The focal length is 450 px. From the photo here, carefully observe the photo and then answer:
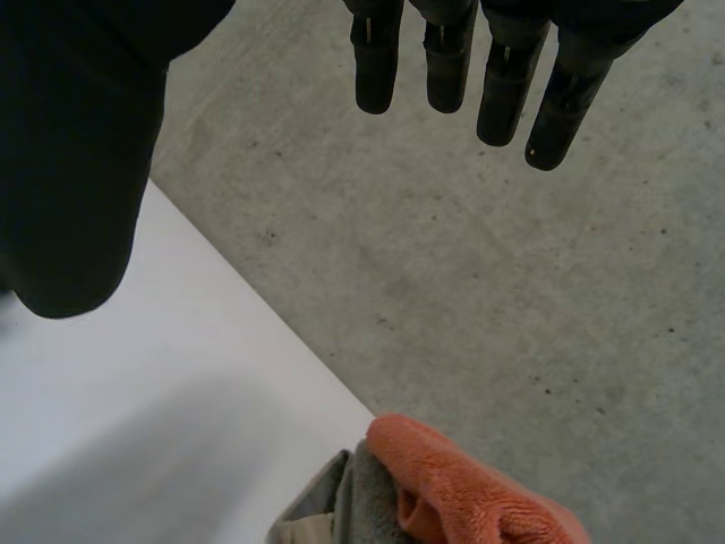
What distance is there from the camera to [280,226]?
25.81 inches

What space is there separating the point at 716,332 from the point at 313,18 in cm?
69.4

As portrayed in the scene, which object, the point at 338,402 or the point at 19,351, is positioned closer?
the point at 19,351

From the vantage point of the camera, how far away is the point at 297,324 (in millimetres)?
665

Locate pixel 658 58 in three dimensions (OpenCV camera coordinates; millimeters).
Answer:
(385, -269, 566)

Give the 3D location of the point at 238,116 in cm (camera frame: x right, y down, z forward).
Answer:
(-17.5, -22.2, 65.0)

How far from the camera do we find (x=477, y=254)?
2.034 feet

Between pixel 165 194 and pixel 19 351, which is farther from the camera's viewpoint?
pixel 165 194

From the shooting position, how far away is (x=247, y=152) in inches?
25.70

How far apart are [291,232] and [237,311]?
149 mm

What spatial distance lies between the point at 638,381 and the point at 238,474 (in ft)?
1.778

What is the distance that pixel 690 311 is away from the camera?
588 millimetres

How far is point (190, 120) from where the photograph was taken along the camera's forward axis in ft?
2.167

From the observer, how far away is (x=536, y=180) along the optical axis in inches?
23.64

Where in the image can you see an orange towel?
(476, 487)

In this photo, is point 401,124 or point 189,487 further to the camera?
point 401,124

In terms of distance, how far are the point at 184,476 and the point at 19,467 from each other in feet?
0.333

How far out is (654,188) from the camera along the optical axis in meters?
0.581
